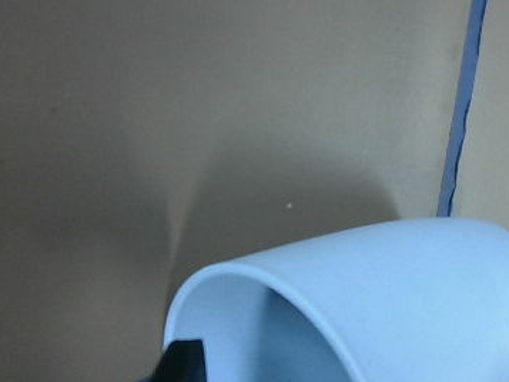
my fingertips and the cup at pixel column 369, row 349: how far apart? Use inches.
0.8
